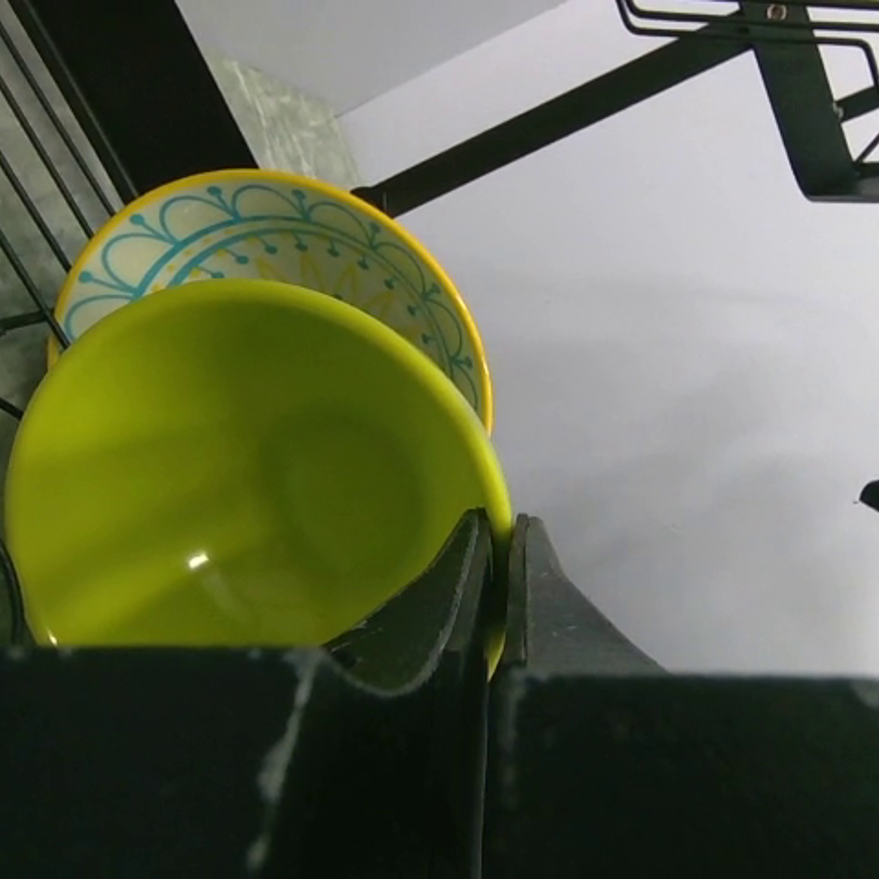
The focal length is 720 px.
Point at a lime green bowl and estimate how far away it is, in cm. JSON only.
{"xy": [244, 462], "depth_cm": 17.2}
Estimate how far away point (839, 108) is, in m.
0.225
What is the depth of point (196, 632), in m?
0.169
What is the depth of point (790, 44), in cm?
21.3
